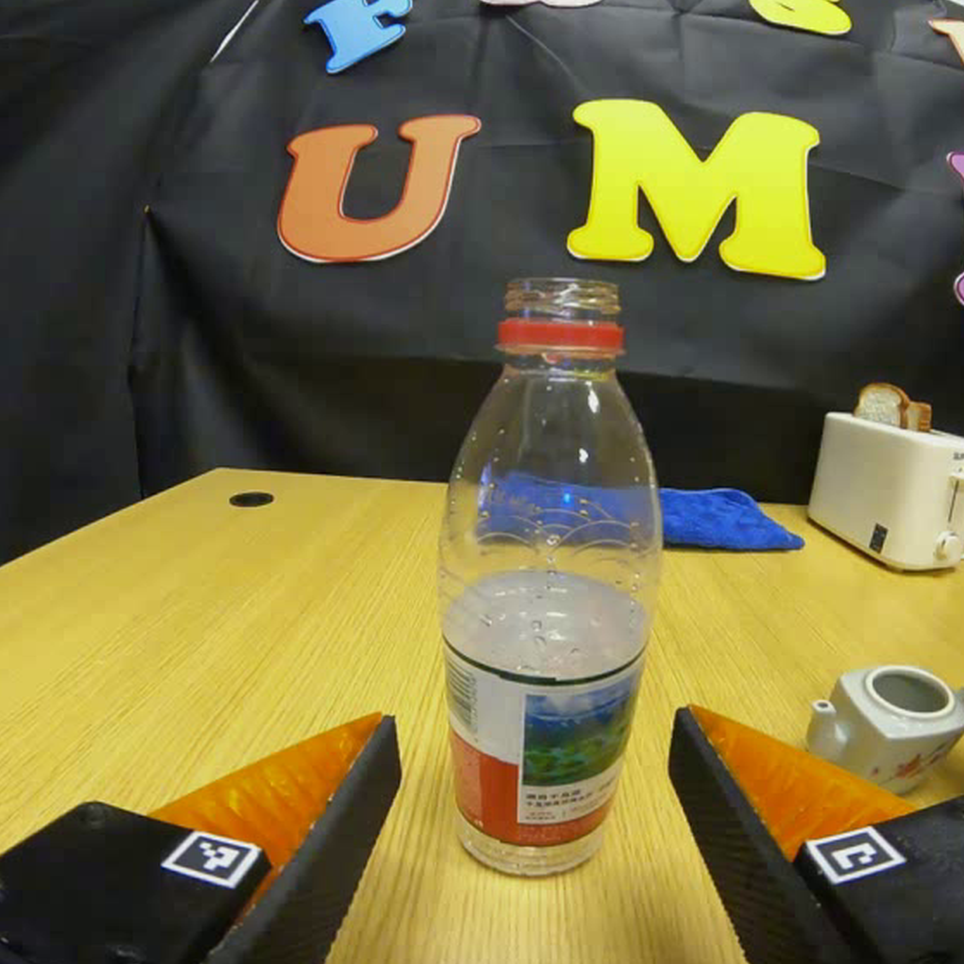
[request] Jaw opening for the bottle at 550,535?
a. 0.050 m
b. 0.030 m
c. 0.018 m
d. 0.086 m
[reply] a. 0.050 m
[request] How far is the bottle at 550,535 from me, looking through this camera?
a. 0.070 m
b. 0.114 m
c. 0.043 m
[reply] b. 0.114 m
